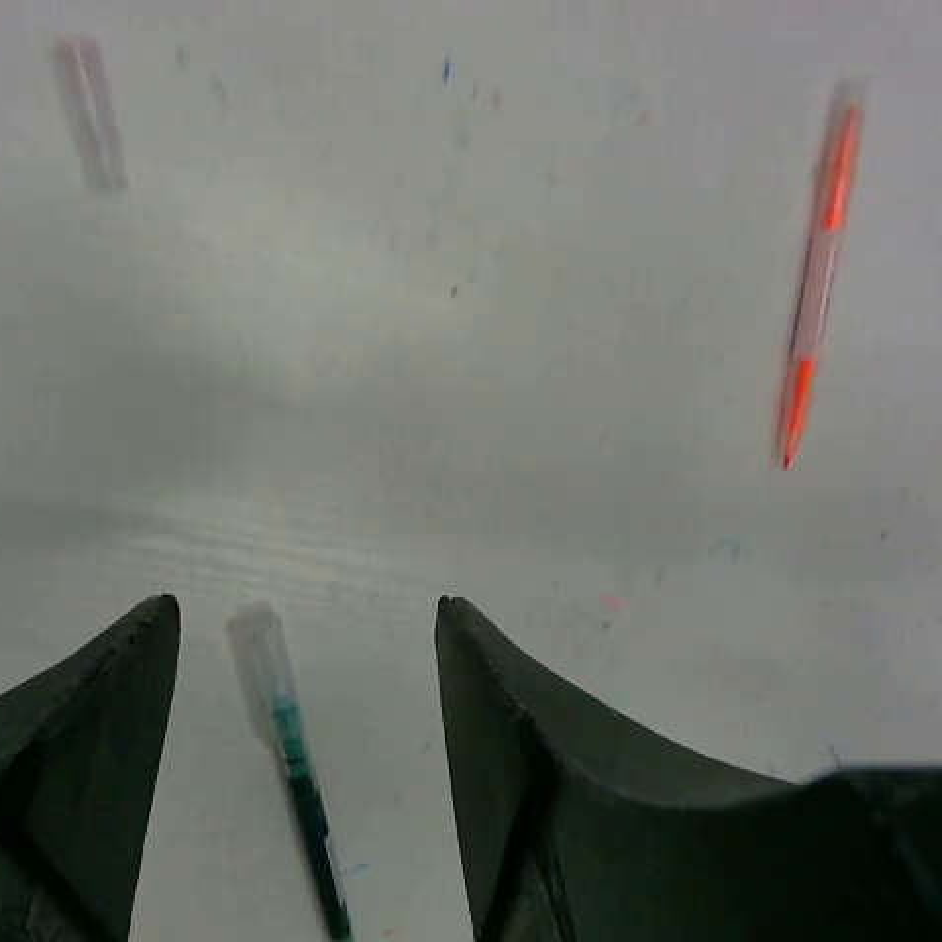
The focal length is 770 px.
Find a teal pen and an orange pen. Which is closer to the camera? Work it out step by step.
Teal pen: pixel (275, 678), depth: about 24.7 cm
Orange pen: pixel (846, 116), depth: about 28.7 cm
Compare the depths: 24.7 < 28.7
Closer: teal pen
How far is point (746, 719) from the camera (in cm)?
34.3
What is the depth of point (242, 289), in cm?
21.6
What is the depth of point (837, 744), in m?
0.375
